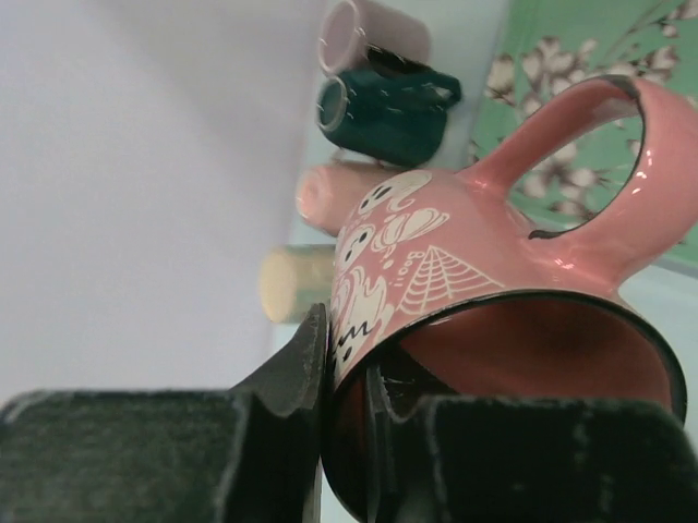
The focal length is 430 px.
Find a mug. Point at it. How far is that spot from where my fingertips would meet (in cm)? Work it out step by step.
Where the fingertips would meet: pixel (347, 315), depth ≈ 14.9 cm
Mug: pixel (390, 120), depth ≈ 38.4 cm
Forward = object depth - fingertip depth = 38.4 - 14.9 = 23.5 cm
Right of the fingertips ≈ 3.6 cm
Down from the fingertips ≈ -14.8 cm
Straight-line distance = √(forward² + right² + down²) = √(23.5² + 3.6² + (-14.8)²) = 28.0 cm
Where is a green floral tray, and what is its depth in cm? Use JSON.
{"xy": [558, 44], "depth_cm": 32.5}
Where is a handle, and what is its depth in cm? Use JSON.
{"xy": [652, 211], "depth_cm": 8.4}
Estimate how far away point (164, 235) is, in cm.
57.4
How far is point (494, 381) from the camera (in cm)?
12.8
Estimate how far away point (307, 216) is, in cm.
41.5
